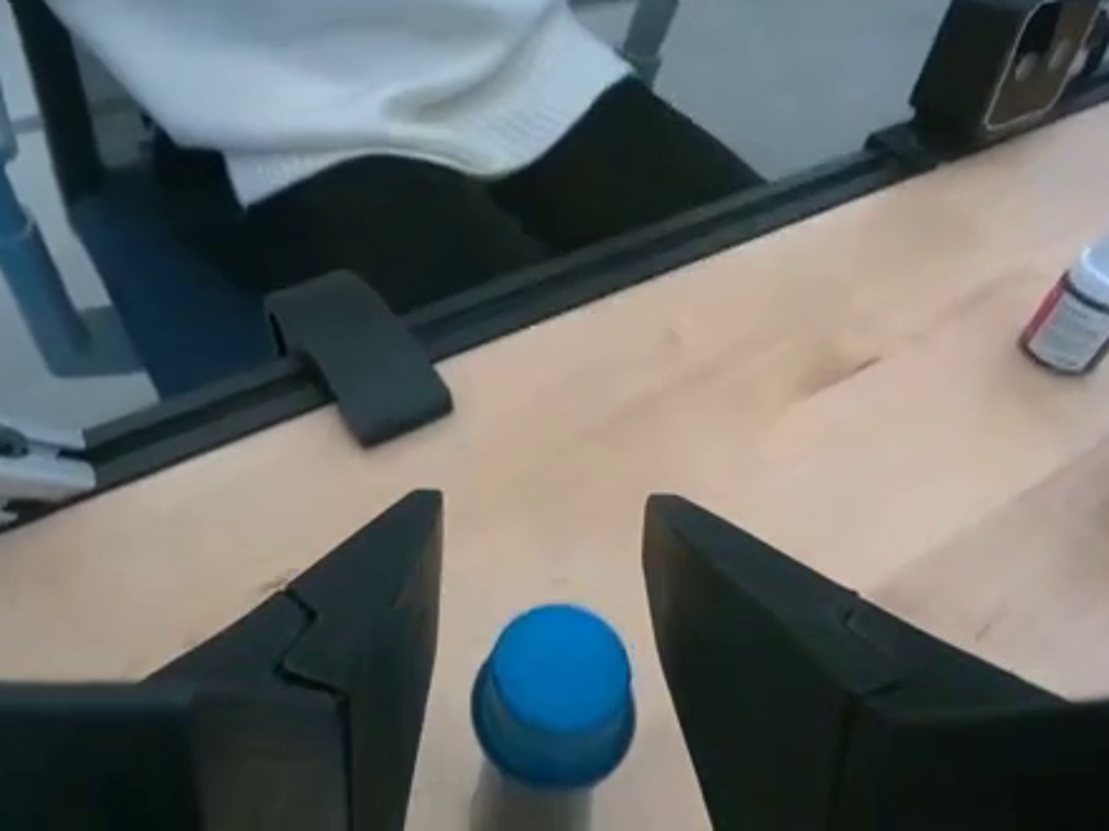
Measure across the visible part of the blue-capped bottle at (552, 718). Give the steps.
Physical span ≈ 1.9 cm
Opposite edges: (473, 718), (632, 718)
Span in the image = 632 - 473 = 159 px
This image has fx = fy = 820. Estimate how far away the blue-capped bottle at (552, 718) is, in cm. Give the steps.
Distance = focal length · physical span / span in the image = 820 · 1.9 / 159 = 9.8 cm
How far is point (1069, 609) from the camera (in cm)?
16.8
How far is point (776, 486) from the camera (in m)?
0.189
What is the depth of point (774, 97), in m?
1.916
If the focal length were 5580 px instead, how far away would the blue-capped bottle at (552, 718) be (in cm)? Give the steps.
Distance = focal length · physical span / span in the image = 5580 · 1.9 / 159 = 66.7 cm
